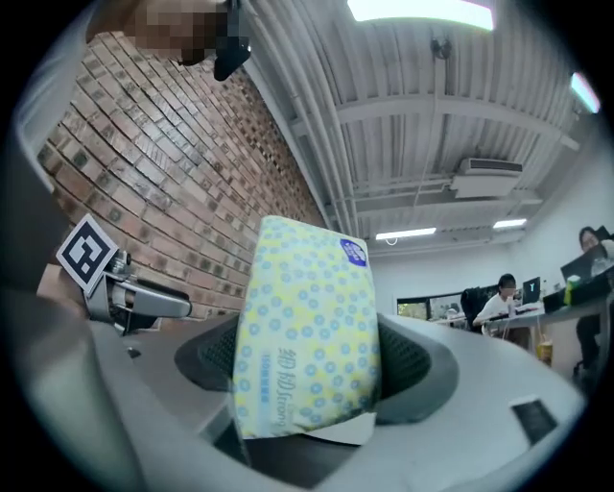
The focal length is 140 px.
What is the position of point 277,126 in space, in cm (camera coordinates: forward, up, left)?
(114.1, 111.1, 28.8)

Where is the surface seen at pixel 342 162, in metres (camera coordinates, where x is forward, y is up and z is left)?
(1.662, 1.016, -0.438)

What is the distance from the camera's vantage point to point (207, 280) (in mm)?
514

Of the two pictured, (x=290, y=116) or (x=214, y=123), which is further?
(x=290, y=116)

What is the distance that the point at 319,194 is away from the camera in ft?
9.011

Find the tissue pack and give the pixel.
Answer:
(307, 332)

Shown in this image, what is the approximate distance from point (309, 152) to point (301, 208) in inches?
42.47

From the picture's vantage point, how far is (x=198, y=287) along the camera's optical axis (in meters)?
0.471

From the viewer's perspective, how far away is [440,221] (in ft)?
8.511

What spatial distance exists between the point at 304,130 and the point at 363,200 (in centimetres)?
157.2

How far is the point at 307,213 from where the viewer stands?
5.595 ft

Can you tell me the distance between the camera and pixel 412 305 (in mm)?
3016

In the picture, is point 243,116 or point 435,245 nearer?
point 243,116

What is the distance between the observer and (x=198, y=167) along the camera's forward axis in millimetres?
485

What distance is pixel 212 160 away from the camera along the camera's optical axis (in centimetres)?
55.1

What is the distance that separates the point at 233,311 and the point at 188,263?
1.032 ft

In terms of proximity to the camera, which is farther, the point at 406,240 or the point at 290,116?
the point at 406,240

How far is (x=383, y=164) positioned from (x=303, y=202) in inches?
58.82
